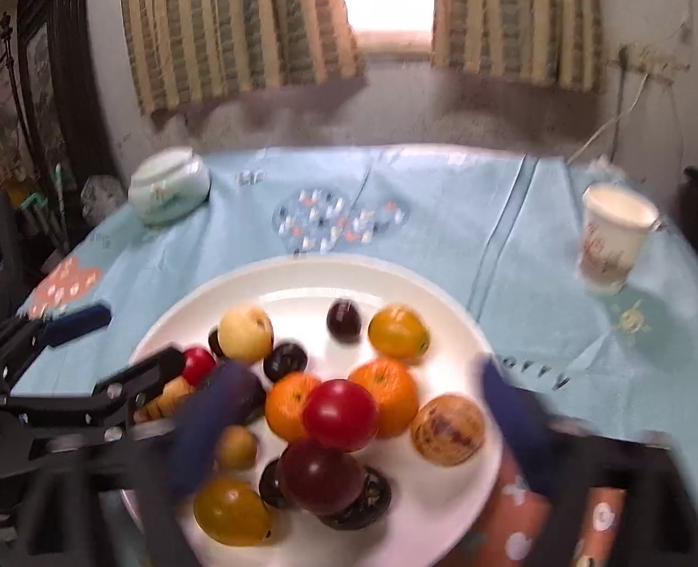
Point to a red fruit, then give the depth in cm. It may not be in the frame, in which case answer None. (x=340, y=414), 13 centimetres
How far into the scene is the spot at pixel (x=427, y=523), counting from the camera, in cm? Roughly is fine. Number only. 14
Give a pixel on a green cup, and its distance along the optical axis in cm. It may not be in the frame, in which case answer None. None
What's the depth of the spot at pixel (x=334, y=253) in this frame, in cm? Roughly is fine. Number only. 34
